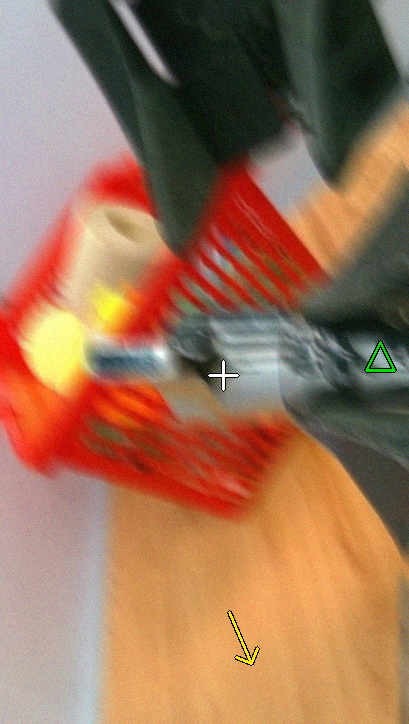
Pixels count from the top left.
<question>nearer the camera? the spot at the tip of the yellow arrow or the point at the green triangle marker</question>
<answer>the point at the green triangle marker</answer>
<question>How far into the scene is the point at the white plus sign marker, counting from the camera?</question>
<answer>approximately 12.4 cm</answer>
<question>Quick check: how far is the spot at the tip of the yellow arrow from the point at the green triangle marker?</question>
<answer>approximately 44.5 cm</answer>
